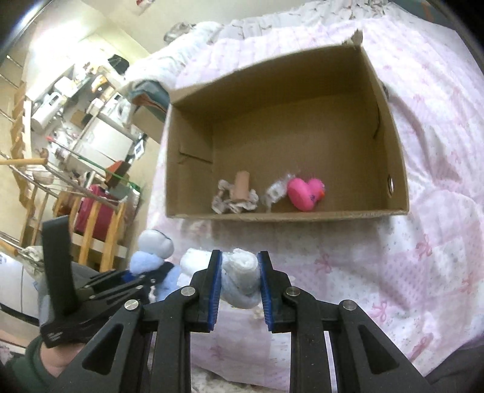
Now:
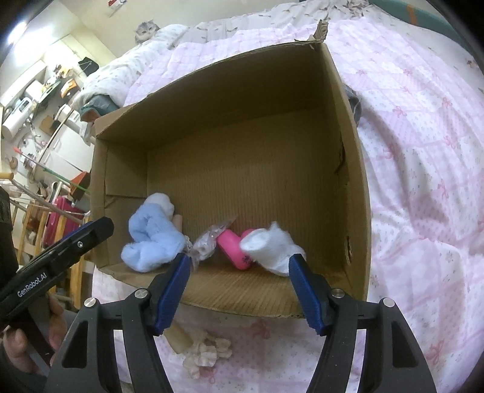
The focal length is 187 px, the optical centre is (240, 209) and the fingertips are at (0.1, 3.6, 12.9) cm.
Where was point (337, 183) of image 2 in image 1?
[375, 145]
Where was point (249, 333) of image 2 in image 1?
[312, 270]
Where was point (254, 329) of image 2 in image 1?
[317, 266]
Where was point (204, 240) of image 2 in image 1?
[276, 186]
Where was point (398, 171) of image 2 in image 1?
[420, 142]
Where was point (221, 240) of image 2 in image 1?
[293, 184]
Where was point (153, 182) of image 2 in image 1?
[219, 148]
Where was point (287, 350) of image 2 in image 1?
[346, 282]
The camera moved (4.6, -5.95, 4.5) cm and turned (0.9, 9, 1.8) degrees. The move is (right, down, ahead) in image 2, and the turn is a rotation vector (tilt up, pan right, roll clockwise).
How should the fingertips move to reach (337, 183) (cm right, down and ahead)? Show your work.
Match in image 1: (375, 145)
Lens distortion: too large to triangulate
Depth ~ 16.3 cm
Right of the camera ~ 9.5 cm
Down from the camera ~ -2.6 cm
From the fingertips = (right, down, depth) - fingertips = (9.5, -2.6, 16.3) - (0.1, 3.6, 12.9) = (9.4, -6.2, 3.4) cm
If I closed now, would that point be between the fingertips? no
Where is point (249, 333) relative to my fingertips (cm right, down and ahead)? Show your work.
Match in image 1: (312, 270)
Lens distortion: too large to triangulate
Depth ~ 16.6 cm
Right of the camera ~ 0.9 cm
Down from the camera ~ 13.2 cm
From the fingertips = (right, down, depth) - fingertips = (0.9, 13.2, 16.6) - (0.1, 3.6, 12.9) = (0.8, 9.6, 3.7) cm
If I closed now, would that point be between the fingertips? no
